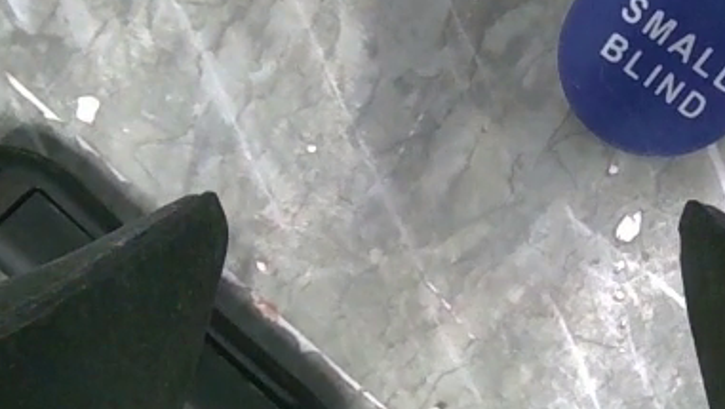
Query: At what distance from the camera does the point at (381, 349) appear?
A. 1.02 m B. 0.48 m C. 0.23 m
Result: C.
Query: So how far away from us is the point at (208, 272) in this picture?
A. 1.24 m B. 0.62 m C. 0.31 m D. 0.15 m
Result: D.
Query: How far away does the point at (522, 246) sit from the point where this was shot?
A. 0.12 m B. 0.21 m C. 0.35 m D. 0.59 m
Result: B.
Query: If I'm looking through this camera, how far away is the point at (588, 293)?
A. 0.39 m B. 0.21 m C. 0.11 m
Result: B.
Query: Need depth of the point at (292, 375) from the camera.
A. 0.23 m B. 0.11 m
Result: A.
